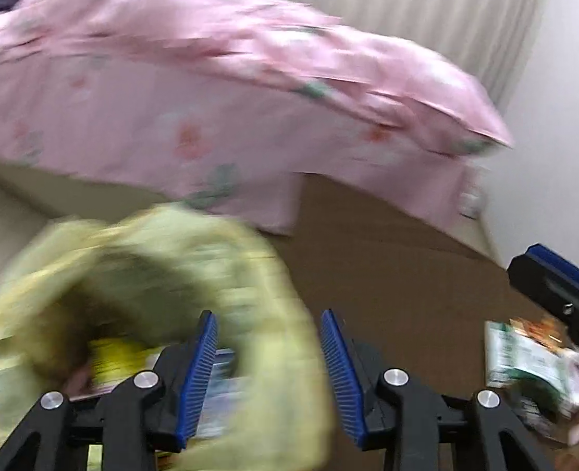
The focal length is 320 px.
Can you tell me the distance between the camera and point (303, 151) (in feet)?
1.624

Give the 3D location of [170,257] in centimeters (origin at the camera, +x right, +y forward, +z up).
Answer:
(-9.3, 23.8, -1.7)

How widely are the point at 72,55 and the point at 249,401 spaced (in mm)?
712

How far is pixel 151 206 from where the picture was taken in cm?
65.1

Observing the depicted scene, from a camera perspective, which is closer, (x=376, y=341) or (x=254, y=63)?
(x=376, y=341)

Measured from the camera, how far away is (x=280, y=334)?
209 millimetres

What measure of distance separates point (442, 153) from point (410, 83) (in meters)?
0.115

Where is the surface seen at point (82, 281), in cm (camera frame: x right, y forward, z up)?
(-16.5, 21.6, -3.6)

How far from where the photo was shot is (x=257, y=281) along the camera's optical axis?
0.235 metres

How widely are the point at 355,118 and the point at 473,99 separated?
18.4 cm

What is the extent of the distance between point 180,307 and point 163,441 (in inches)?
8.57

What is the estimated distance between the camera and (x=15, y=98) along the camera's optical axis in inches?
22.28

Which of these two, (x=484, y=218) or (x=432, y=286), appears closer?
(x=432, y=286)

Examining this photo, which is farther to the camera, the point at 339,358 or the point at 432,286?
the point at 432,286

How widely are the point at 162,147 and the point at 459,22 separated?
6.915 feet

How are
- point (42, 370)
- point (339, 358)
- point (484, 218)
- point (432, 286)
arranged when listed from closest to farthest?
point (339, 358)
point (42, 370)
point (432, 286)
point (484, 218)

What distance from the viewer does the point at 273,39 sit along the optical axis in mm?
459

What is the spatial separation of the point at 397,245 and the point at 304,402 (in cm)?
23.5

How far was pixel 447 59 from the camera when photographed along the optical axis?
1729mm

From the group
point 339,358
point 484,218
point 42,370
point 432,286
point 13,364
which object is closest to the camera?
point 339,358

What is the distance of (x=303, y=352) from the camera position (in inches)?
7.73

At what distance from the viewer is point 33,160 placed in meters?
0.673

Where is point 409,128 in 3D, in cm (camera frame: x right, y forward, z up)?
(17.9, 43.4, 15.9)
